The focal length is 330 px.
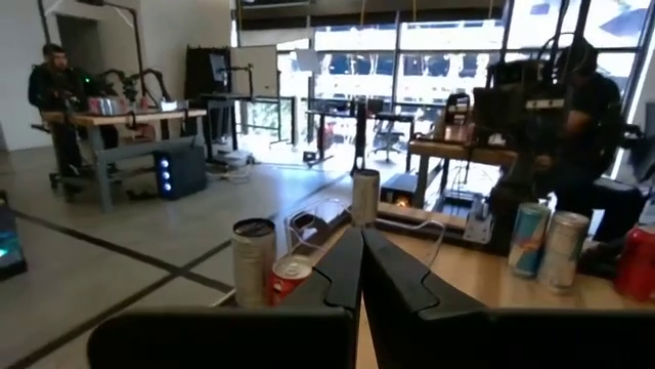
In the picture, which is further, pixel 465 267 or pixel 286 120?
pixel 286 120

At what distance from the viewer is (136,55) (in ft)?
12.536

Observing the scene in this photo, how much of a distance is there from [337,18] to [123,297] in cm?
377.1

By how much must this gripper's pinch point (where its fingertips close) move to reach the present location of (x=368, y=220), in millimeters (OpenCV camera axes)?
(74, 54, 623)

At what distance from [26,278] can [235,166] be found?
253.7cm

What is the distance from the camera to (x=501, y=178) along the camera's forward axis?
68.6 cm

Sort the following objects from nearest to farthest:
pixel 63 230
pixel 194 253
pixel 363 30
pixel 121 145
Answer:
1. pixel 194 253
2. pixel 63 230
3. pixel 121 145
4. pixel 363 30

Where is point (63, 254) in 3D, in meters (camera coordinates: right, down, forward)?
(-1.821, 0.456, 2.236)

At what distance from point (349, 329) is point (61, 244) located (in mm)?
3042

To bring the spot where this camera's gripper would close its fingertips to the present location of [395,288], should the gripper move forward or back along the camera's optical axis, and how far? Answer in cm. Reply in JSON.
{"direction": "back", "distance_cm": 4.2}

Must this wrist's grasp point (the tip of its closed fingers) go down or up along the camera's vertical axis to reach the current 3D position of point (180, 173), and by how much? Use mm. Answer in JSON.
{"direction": "up", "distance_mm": 158}

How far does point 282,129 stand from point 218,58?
127.0cm

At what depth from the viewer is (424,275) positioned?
7.3cm

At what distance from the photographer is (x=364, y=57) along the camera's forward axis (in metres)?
4.118

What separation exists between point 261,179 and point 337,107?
4.618 ft

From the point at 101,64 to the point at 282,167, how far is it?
2573 millimetres

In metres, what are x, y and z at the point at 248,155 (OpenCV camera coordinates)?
(-1.134, -0.445, 4.551)

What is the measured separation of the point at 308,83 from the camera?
449.5cm

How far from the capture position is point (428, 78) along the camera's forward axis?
12.713 feet

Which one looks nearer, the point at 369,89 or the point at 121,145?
the point at 121,145

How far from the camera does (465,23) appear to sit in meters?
3.601

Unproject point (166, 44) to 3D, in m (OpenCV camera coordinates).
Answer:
(-2.078, -1.805, 4.150)

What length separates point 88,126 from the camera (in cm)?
267.1

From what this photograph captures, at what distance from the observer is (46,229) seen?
8.413 feet

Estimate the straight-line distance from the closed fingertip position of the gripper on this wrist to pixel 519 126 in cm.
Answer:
48.8

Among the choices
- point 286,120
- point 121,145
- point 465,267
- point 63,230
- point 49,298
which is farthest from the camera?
point 286,120

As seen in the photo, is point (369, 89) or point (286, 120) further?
point (286, 120)
